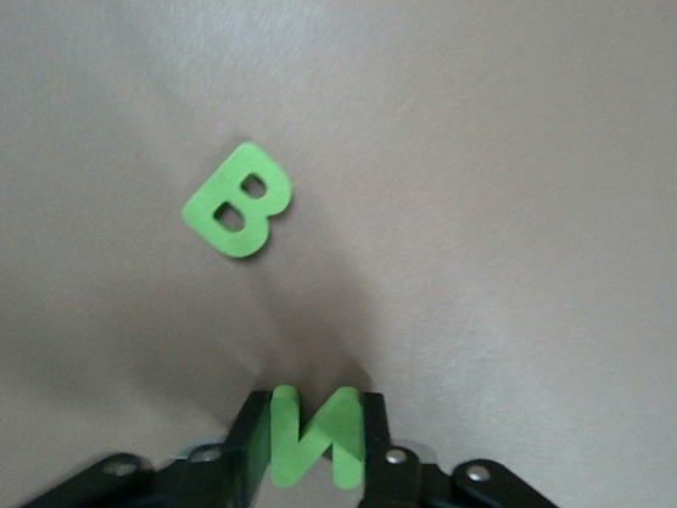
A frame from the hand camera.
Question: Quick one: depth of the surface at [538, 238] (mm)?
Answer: 156 mm.

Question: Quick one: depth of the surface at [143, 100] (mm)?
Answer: 140 mm.

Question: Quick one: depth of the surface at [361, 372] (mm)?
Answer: 157 mm.

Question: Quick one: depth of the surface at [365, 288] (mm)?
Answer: 153 mm.

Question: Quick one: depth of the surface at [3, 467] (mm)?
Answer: 151 mm.

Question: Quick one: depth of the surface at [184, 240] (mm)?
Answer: 147 mm.

